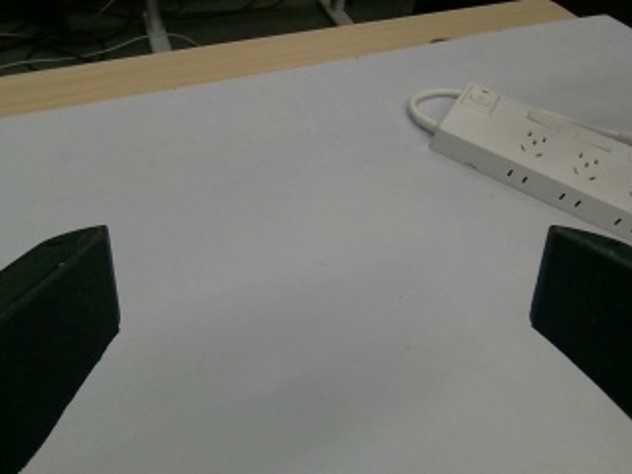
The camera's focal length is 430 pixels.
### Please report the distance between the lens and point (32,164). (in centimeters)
32.3 centimeters

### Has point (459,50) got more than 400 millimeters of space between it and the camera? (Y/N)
Y

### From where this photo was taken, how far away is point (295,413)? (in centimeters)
24.1 centimeters

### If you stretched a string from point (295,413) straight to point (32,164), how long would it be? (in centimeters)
27.4 centimeters

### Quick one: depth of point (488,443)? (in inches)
9.6 inches

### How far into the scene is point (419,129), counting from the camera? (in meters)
0.408 meters

